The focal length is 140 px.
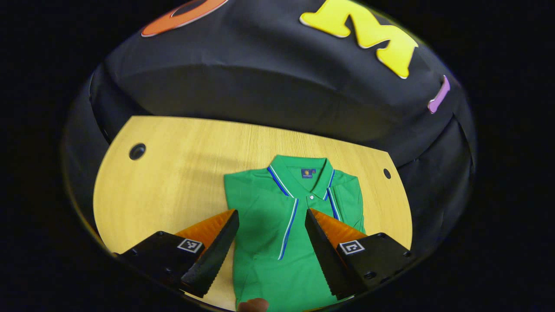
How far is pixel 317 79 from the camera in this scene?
9.92 inches

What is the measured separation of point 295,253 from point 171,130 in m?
0.417

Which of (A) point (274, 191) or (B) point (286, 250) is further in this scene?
(A) point (274, 191)

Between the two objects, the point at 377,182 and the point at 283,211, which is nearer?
the point at 283,211

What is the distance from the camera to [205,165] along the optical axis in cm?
25.5

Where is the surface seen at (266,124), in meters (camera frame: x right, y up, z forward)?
(-0.026, 0.107, 0.372)

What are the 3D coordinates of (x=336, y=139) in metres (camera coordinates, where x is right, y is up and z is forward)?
(0.207, 0.072, 0.440)

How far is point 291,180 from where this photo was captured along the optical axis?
282 mm

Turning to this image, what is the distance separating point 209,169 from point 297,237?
22.3cm

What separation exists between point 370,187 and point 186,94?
59.1 centimetres

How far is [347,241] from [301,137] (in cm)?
34.7

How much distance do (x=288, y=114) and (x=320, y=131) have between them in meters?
0.128

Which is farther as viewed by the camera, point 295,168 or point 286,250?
point 295,168

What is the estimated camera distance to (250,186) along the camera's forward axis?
0.254 metres

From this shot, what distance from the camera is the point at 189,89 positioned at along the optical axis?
24.4 centimetres

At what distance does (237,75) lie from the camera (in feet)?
0.778

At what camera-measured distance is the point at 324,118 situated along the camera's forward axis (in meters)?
0.356

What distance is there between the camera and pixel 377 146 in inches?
19.38

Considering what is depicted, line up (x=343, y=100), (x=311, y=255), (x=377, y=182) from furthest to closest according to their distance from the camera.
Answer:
(x=377, y=182), (x=343, y=100), (x=311, y=255)

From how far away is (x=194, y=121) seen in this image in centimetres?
31.8

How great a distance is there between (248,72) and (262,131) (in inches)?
7.05

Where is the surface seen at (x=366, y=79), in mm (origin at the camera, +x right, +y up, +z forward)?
(225, 222, 233)

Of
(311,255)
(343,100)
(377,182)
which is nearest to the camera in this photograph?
(311,255)
